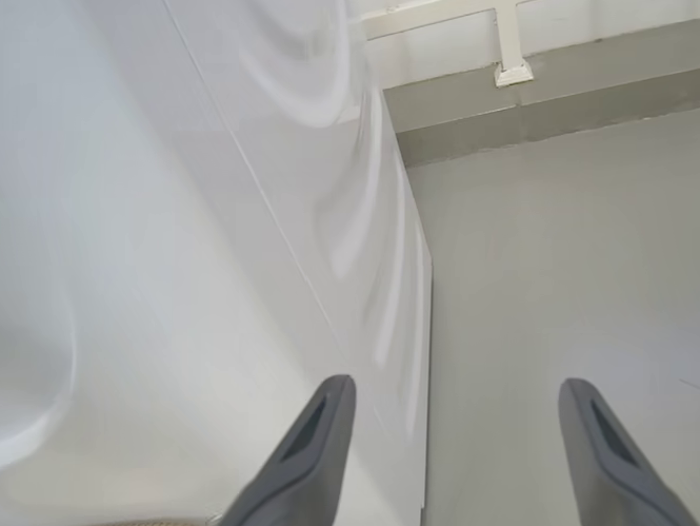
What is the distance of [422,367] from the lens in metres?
0.528

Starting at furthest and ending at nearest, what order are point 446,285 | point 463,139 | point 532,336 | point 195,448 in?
point 463,139, point 446,285, point 532,336, point 195,448

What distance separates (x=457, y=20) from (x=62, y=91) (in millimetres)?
885

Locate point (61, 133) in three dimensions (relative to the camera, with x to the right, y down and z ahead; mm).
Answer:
(-99, -45, 202)

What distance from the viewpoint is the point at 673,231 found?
61.9 cm

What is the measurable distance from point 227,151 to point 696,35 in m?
1.030

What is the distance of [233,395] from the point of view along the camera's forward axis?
28.1 cm

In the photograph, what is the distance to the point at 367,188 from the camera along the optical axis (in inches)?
17.85

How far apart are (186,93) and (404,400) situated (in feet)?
1.010

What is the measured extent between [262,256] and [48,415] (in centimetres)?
18.3

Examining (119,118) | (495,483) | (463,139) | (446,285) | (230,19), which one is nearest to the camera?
(119,118)

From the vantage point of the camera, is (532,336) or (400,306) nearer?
(400,306)

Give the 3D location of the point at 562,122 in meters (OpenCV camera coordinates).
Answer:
(0.382, -0.253, 0.896)

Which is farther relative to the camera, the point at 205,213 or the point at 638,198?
the point at 638,198

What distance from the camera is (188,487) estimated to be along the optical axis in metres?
0.347

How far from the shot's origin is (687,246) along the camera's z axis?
1.929 feet

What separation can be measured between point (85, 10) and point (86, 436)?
24.3cm

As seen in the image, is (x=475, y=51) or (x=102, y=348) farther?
(x=475, y=51)

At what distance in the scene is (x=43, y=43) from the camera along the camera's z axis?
0.601 ft

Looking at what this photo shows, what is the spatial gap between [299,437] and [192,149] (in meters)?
0.155

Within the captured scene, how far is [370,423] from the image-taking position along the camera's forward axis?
33.8 centimetres

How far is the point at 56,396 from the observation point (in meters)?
0.316

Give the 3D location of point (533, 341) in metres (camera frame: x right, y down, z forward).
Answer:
(0.208, 0.088, 0.556)
